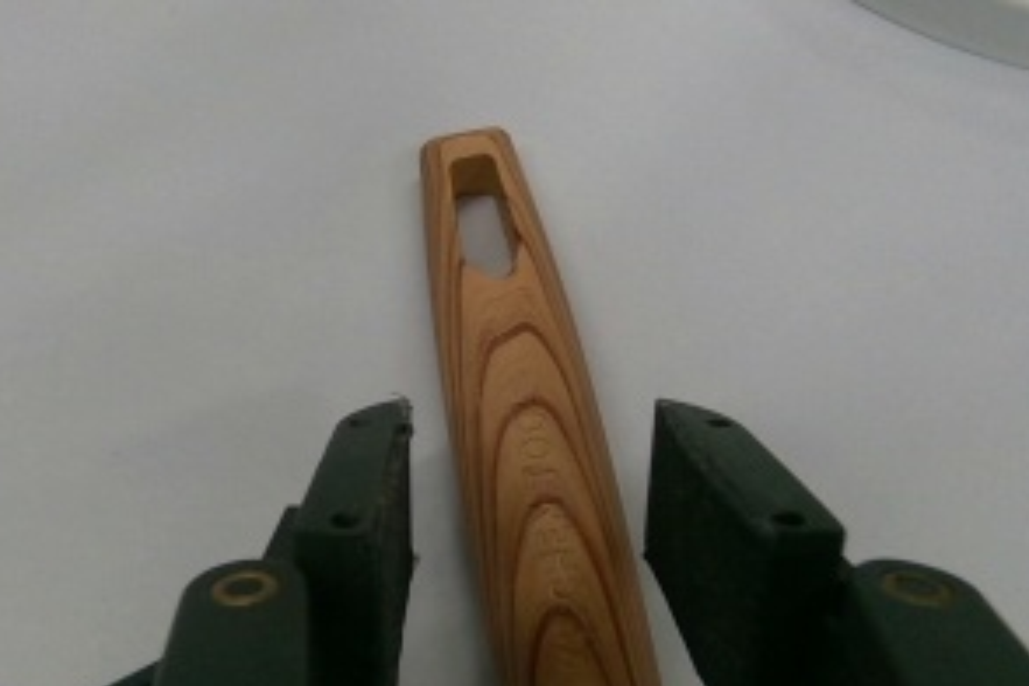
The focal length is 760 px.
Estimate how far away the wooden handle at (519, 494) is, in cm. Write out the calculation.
True size ≈ 2.3 cm
Endpoints: (463, 506), (611, 477)
Size in pixels = √((611 − 463)² + (506 − 477)²) = 151 px
Depth = focal length × true size ÷ size in pixels = 760 × 2.3 ÷ 151 = 11.6 cm
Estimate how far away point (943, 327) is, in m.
0.13
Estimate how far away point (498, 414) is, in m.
0.12
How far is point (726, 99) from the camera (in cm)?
13.8
